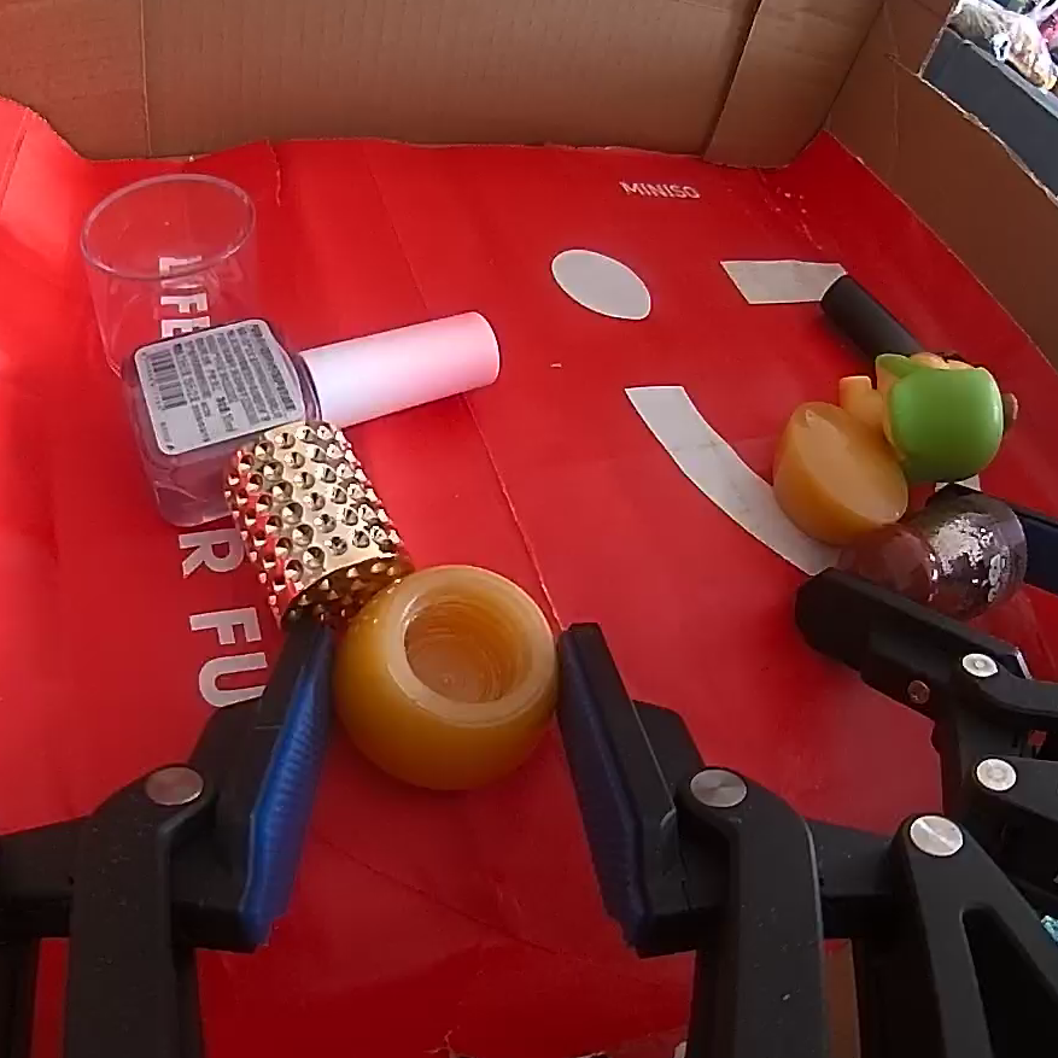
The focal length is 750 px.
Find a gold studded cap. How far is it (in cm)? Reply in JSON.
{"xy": [315, 520], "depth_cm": 12.1}
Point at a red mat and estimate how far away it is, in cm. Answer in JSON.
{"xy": [448, 267], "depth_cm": 20.1}
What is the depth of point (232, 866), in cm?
6.9
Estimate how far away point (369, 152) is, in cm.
22.9
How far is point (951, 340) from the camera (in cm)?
23.0
